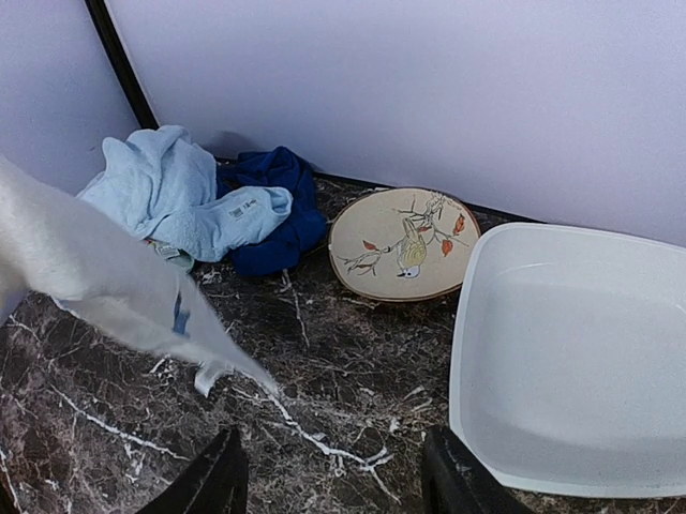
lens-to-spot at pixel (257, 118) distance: 624 millimetres.
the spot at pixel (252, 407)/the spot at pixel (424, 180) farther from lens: The spot at pixel (424, 180).
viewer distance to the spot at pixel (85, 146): 664 millimetres.
